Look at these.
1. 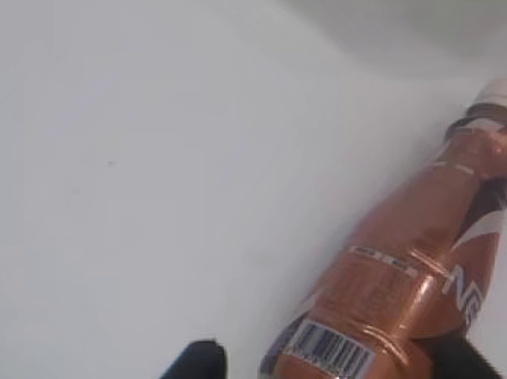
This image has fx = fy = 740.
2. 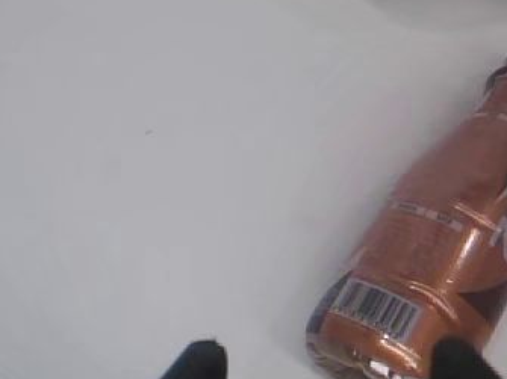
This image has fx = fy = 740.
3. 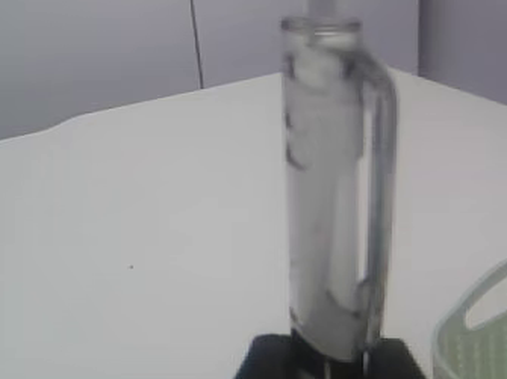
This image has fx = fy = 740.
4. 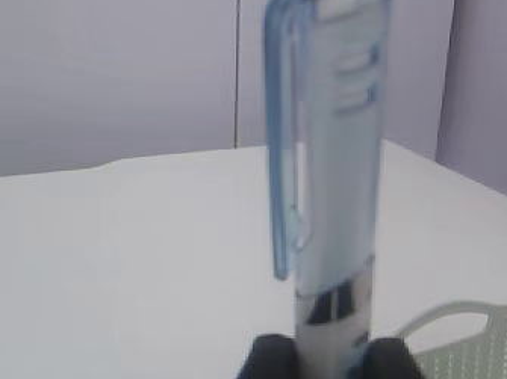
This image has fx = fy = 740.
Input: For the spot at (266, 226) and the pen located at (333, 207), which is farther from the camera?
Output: the spot at (266, 226)
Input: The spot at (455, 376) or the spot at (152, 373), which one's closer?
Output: the spot at (455, 376)
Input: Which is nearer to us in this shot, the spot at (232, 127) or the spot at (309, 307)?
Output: the spot at (309, 307)
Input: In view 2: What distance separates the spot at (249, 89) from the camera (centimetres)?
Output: 32.3 cm
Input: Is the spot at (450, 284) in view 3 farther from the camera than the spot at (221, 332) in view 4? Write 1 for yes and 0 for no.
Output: 0
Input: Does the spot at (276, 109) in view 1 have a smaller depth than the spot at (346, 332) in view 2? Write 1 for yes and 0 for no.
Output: 0
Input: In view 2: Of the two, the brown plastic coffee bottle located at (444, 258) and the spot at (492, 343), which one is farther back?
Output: the spot at (492, 343)
